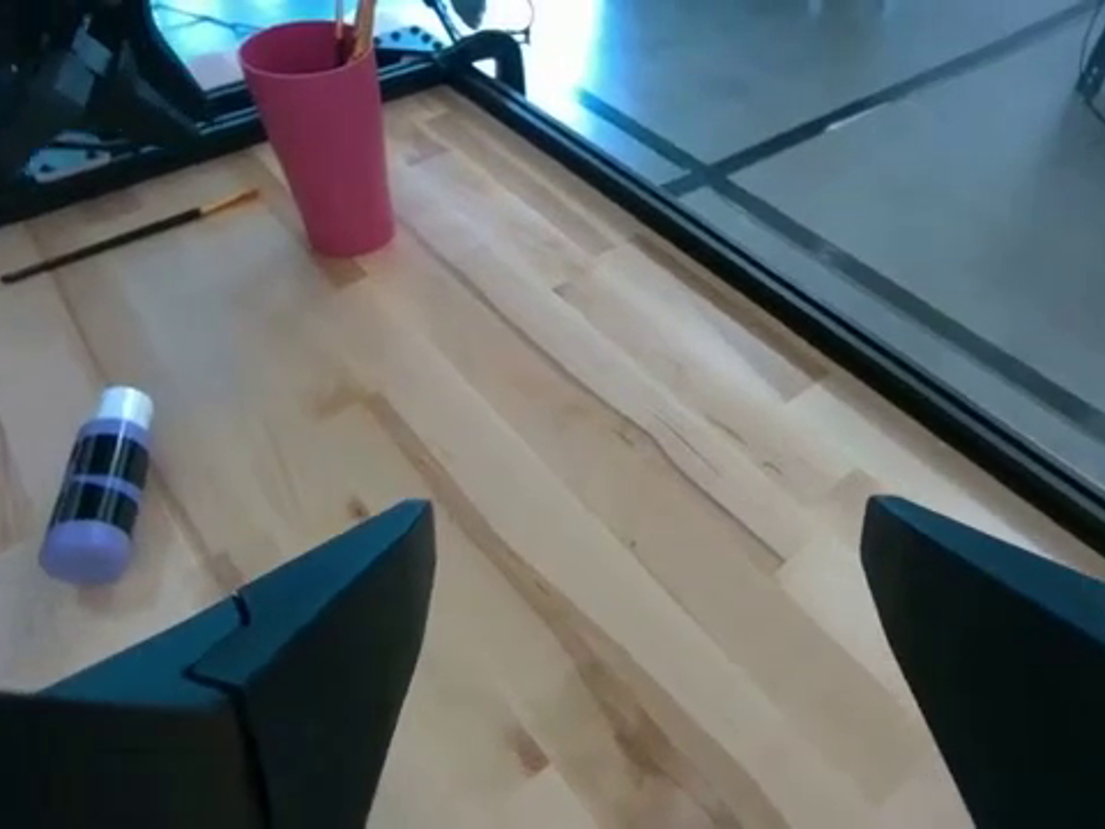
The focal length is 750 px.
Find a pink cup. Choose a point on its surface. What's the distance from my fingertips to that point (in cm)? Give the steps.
Where the fingertips would meet: pixel (670, 535), depth ≈ 10.9 cm
Pink cup: pixel (316, 100), depth ≈ 43.3 cm
Forward = object depth - fingertip depth = 43.3 - 10.9 = 32.4 cm
Right of the fingertips ≈ -17.4 cm
Down from the fingertips ≈ -19.7 cm
Distance = √(forward² + right² + down²) = √(32.4² + (-17.4)² + (-19.7)²) = 41.7 cm
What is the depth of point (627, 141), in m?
2.214
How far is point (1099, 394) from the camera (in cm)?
159.5
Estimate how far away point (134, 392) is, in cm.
39.0
